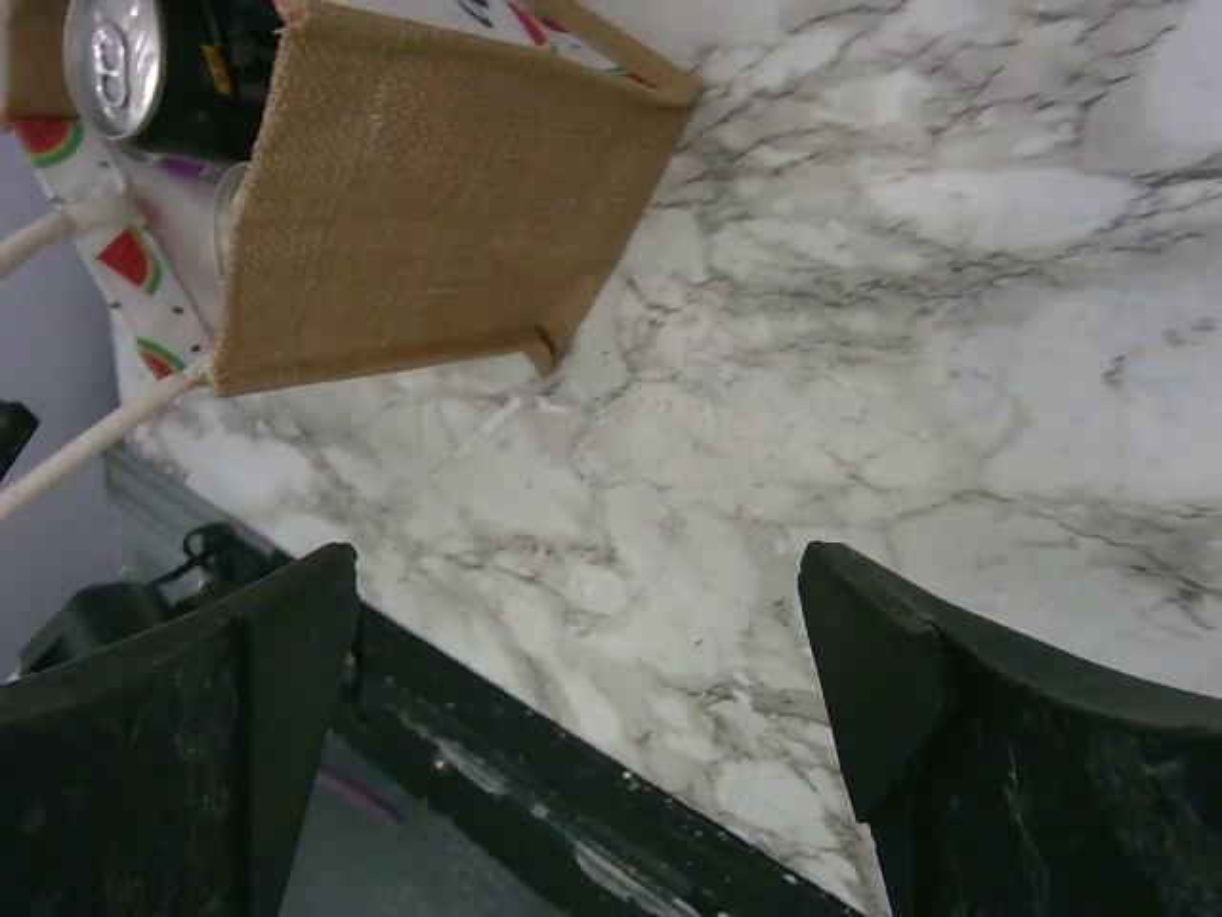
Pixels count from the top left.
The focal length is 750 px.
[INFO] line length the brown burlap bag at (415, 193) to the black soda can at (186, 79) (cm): 9.9
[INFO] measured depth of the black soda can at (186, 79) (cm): 24.5
